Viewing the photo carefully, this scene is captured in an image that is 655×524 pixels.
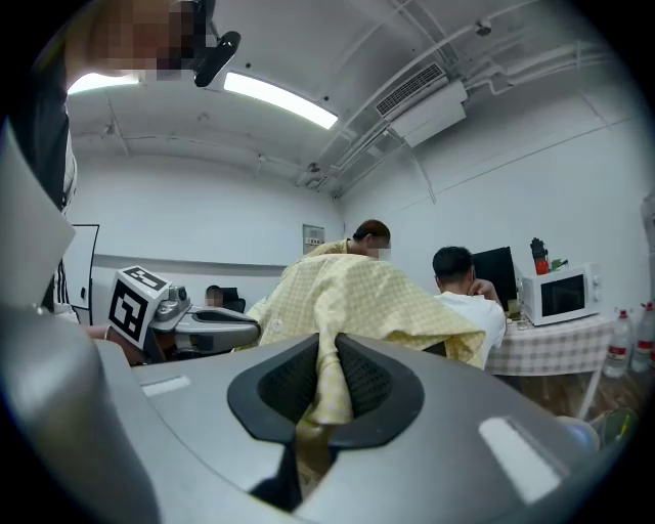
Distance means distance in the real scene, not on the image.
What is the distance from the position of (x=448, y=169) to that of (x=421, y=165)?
42.7 cm

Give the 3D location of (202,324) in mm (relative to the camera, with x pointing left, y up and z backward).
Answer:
(151, -79, -146)

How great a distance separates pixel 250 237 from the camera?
7.338 feet

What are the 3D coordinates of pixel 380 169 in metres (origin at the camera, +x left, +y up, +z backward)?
(-0.907, 1.594, -2.455)

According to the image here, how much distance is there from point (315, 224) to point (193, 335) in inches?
114.52

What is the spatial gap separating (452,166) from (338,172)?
1.89 m

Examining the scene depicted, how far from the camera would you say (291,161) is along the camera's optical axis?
2.37 meters

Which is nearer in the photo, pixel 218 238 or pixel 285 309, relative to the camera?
pixel 285 309

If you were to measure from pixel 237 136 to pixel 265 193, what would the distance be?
1.05m

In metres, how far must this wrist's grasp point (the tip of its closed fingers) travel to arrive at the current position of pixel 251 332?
0.12

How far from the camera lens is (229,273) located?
6.664 ft

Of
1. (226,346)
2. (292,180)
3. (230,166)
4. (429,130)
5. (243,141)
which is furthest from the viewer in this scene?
(292,180)

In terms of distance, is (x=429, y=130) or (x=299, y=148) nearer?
(x=429, y=130)

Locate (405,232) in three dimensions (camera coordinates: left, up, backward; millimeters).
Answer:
(-1123, 384, -2118)

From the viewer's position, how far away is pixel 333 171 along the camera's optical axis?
2.61m

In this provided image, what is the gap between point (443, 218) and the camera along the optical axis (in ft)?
5.47

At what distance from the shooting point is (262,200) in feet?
7.97

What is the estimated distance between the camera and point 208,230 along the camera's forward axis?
74.63 inches

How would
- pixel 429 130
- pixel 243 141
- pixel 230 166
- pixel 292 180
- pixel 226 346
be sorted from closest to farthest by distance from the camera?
1. pixel 226 346
2. pixel 429 130
3. pixel 243 141
4. pixel 230 166
5. pixel 292 180

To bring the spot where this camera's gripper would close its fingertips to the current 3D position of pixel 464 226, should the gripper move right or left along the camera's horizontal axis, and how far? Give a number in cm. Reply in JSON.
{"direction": "right", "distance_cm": 159.5}

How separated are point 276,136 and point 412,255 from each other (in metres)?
2.74

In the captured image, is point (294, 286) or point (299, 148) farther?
point (299, 148)

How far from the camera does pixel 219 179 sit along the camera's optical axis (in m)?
2.05

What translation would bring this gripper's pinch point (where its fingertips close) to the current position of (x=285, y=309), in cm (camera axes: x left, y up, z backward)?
(4.1, -0.2, -5.3)

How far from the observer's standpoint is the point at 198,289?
1.75m

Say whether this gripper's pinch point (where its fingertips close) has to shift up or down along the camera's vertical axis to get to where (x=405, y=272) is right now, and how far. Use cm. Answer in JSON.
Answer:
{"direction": "down", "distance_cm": 14.6}

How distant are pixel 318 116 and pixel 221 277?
240.6cm
